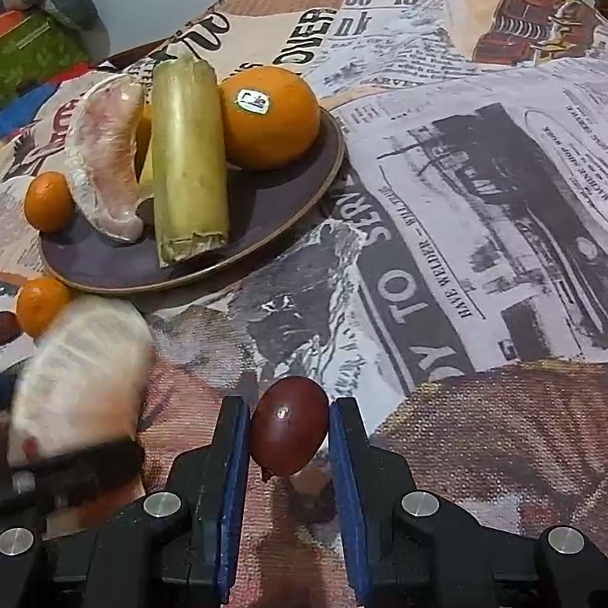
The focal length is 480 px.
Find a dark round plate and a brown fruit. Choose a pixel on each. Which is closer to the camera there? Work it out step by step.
Dark round plate: pixel (265, 201), depth ~ 26.3 cm
Brown fruit: pixel (290, 415), depth ~ 11.9 cm
Compare the depths: 11.9 < 26.3
Closer: brown fruit
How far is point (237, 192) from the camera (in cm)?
27.5
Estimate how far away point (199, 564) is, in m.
0.070
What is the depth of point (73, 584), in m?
0.061
